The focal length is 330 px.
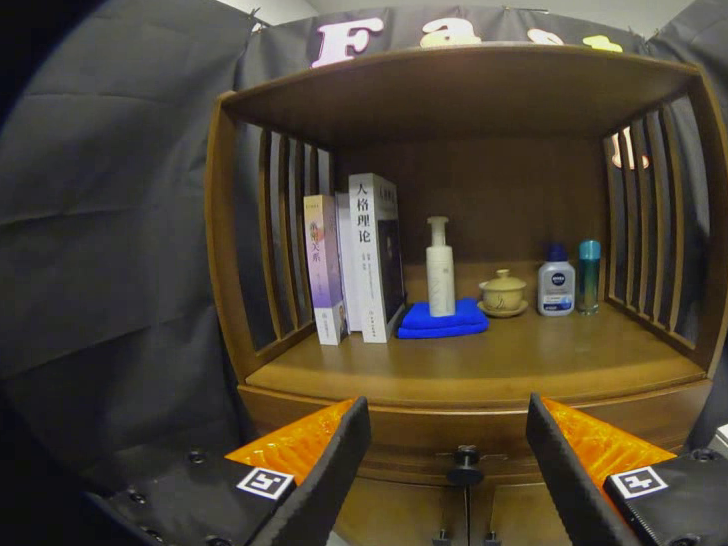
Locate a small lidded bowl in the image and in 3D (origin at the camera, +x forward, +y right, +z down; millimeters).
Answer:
(502, 293), at (499, 224, 39)

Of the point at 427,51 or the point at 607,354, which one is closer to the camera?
the point at 427,51

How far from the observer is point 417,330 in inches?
18.61

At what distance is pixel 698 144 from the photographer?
1.977 feet

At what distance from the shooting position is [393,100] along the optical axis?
0.378 metres

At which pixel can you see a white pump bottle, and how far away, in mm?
(440, 270), 519 mm

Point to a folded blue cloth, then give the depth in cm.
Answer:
[448, 326], 46.7 cm

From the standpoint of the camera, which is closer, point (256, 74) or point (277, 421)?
point (277, 421)

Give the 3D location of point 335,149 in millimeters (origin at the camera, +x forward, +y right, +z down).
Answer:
(624, -71, -283)

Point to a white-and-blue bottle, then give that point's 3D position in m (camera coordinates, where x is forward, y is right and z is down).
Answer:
[556, 285], at (0.470, 0.312, 0.024)

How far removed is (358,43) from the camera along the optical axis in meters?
1.011

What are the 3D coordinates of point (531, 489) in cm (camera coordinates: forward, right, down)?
(24.8, 15.9, 27.8)

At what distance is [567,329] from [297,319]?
1.370 feet

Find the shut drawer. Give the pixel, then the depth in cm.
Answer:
[407,435], 29.4 cm

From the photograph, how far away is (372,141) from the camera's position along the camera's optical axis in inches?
22.78

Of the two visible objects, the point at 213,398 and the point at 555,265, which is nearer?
the point at 555,265

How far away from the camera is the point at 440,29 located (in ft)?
3.148

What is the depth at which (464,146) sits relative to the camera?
0.569 m

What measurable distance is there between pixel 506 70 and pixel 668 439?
0.517m

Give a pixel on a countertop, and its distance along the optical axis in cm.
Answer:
(487, 365), 35.1 cm

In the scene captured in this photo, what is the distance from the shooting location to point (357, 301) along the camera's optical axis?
500 millimetres

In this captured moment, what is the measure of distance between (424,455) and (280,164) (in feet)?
1.603
